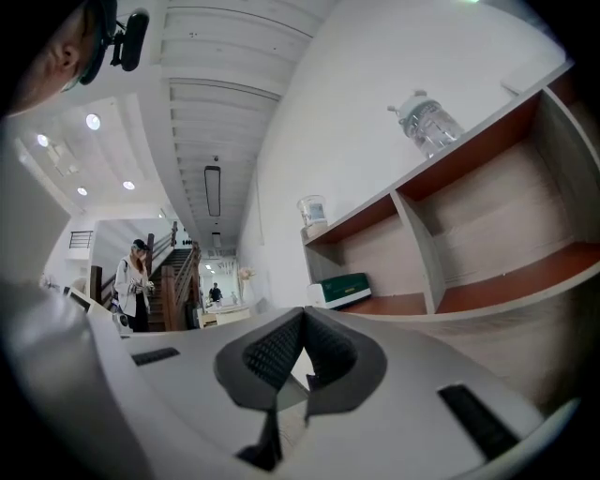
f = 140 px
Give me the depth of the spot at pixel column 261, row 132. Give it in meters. About 1.475 m.
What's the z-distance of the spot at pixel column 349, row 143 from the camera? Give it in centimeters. Maybe 43.7 cm.
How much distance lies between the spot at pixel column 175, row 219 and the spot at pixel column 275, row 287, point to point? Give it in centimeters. My estimate is 668.3 cm.
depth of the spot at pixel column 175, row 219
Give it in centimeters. It's about 501.9 cm away.
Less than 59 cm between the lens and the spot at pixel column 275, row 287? no
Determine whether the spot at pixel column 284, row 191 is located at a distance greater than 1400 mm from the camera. no
